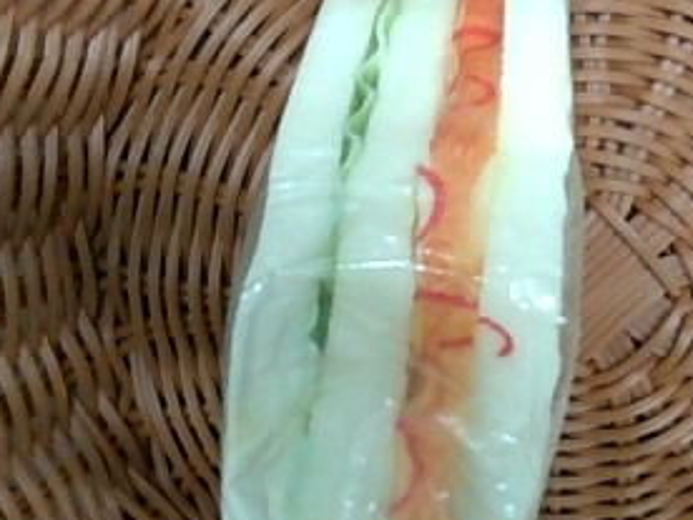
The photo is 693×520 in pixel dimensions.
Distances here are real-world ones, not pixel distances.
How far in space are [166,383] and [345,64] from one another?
96 mm

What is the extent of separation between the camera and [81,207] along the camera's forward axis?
0.224m

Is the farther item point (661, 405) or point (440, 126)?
point (661, 405)

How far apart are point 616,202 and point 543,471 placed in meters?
0.091

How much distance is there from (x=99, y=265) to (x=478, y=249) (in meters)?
0.112

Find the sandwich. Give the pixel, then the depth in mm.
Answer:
[413,335], 141 mm

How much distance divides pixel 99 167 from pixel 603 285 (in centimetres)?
11.5

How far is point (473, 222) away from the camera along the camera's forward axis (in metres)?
0.150

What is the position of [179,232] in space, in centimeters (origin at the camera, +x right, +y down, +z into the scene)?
(-3.7, -0.6, 22.6)

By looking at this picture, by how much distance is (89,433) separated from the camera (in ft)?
0.752

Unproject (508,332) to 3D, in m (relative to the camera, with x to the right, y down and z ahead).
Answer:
(0.024, 0.011, 0.143)

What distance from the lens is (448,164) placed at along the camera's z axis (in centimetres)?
15.5

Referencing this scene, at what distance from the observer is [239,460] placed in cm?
13.9

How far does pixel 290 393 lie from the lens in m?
0.141

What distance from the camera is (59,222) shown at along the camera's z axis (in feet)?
0.725

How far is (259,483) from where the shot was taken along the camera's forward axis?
0.445 feet

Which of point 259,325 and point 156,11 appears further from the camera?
point 156,11

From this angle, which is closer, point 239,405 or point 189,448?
point 239,405
